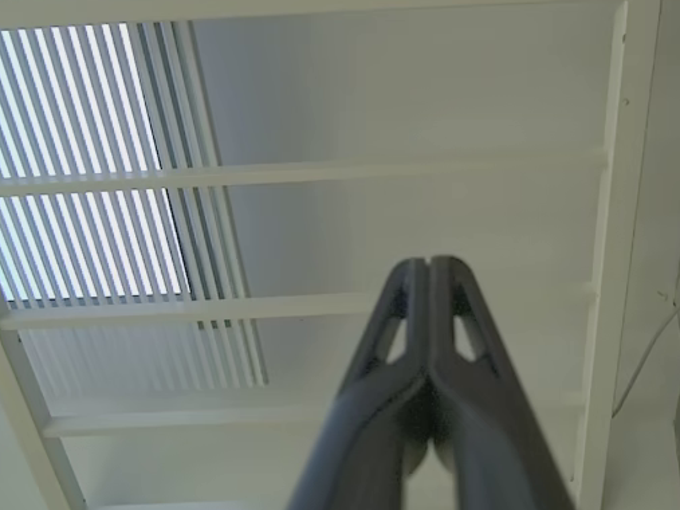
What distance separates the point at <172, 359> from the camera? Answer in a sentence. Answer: The camera is 1.119 metres from the point at <172, 359>.
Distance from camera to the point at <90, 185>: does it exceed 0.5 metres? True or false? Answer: true
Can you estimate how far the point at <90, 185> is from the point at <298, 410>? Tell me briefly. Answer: Close to 0.474 metres.
